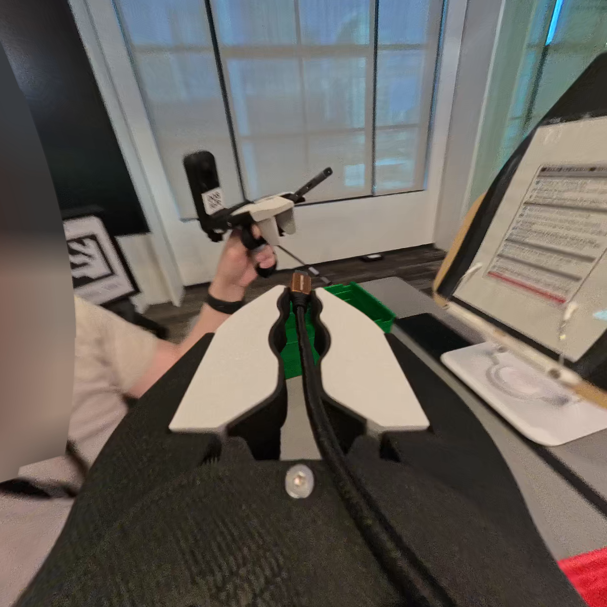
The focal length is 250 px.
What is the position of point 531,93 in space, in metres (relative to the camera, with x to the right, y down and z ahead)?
(2.767, -2.555, 3.093)

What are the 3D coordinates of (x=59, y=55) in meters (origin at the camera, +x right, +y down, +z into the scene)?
(-0.957, -0.972, 0.999)

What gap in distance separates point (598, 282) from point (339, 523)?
17.47 inches

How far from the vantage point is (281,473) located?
51 millimetres

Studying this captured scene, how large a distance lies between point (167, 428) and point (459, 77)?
3970 millimetres

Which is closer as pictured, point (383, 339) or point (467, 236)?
point (383, 339)

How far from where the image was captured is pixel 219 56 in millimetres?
2295

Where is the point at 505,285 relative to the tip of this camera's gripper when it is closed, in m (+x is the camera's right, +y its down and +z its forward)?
(0.326, -0.023, 0.263)

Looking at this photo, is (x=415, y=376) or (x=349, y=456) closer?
(x=349, y=456)

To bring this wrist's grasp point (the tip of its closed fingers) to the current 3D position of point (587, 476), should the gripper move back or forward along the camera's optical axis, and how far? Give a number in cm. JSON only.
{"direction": "forward", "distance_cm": 19.5}

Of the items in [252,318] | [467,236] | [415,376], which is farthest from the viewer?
[467,236]

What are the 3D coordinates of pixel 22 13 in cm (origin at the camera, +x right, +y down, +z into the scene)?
(-102.6, -106.2, 93.1)

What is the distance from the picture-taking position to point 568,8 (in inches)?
110.00

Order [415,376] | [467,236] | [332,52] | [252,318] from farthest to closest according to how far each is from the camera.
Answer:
[332,52], [467,236], [252,318], [415,376]

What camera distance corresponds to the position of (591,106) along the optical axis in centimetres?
35.4

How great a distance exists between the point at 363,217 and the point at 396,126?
102.5 centimetres

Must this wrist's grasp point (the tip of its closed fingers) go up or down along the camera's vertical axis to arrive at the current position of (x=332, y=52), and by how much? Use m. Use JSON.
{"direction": "up", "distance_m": 2.426}

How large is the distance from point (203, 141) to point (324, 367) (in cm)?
310.9

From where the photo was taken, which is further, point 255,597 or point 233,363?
point 233,363

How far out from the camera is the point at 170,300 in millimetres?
2780

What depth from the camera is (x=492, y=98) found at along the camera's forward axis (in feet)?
8.806

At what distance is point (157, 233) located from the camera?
253.3 centimetres

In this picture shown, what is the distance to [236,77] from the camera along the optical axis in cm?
238.6

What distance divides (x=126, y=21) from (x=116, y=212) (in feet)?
6.871

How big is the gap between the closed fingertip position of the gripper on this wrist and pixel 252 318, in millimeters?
48

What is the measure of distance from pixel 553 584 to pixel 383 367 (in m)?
0.049

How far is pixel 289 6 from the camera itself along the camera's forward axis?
2263 mm
